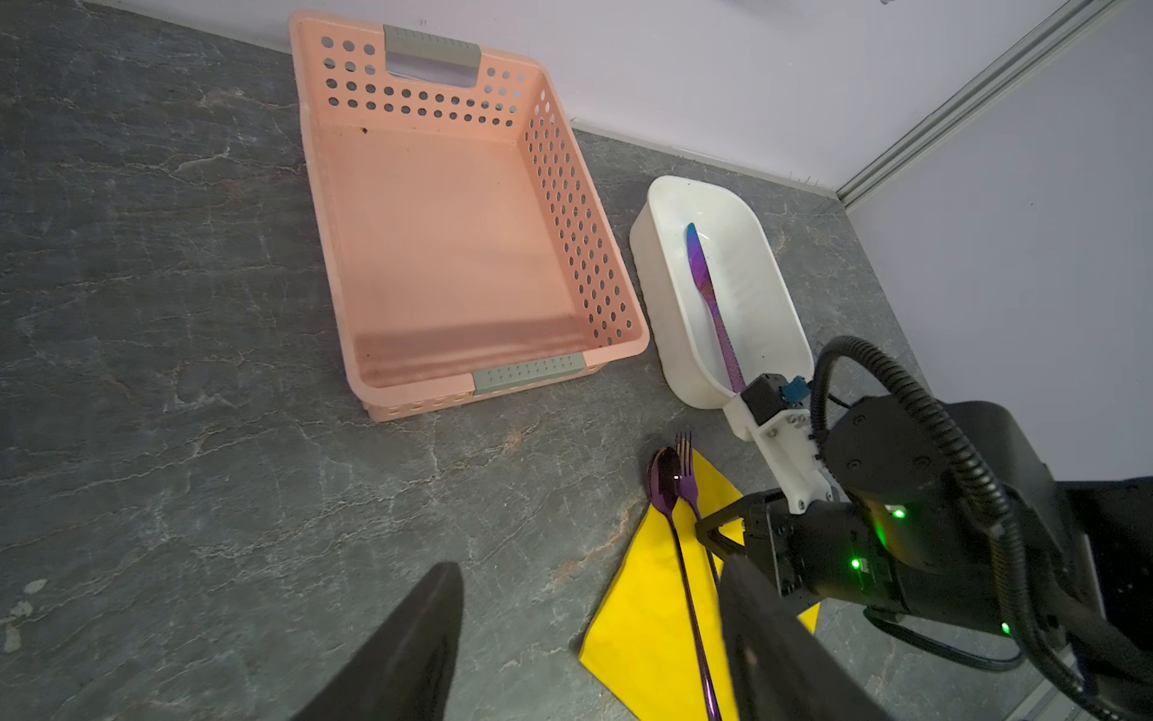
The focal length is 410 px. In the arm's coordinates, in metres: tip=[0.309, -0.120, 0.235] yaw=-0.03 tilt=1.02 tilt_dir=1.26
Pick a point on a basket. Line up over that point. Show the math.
Basket: pixel (486, 296)
Where the gripper would land: (443, 591)
Offset right in the image ≈ 0.002 m
Offset up in the image ≈ 0.219 m
Image right, in the arm's axes = (cos(yaw), sin(yaw)) = (cos(-0.03), sin(-0.03)) = (1.000, -0.030)
Image up, in the arm's axes = (-sin(yaw), cos(yaw)) = (0.030, 1.000)
Move = offset right × image right + offset up × image up = 0.002 × (1.000, -0.030) + 0.219 × (0.030, 1.000) = (0.009, 0.219) m
Target = tip + move = (0.309, -0.120) + (0.009, 0.219) = (0.318, 0.099) m
Distance to move = √(0.009² + 0.219²) = 0.219 m
Lined up to begin with (within 0.02 m)? 0.219 ≥ 0.02, so no
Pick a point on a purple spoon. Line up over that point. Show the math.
Purple spoon: pixel (666, 461)
Where the gripper would land: (443, 591)
Offset right in the image ≈ 0.172 m
Offset up in the image ≈ 0.093 m
Image right, in the arm's axes = (cos(yaw), sin(yaw)) = (cos(-0.03), sin(-0.03)) = (1.000, -0.030)
Image up, in the arm's axes = (-sin(yaw), cos(yaw)) = (0.030, 1.000)
Move = offset right × image right + offset up × image up = 0.172 × (1.000, -0.030) + 0.093 × (0.030, 1.000) = (0.175, 0.088) m
Target = tip + move = (0.309, -0.120) + (0.175, 0.088) = (0.484, -0.032) m
Distance to move = √(0.175² + 0.088²) = 0.196 m
Lined up to begin with (within 0.02 m)? 0.196 ≥ 0.02, so no
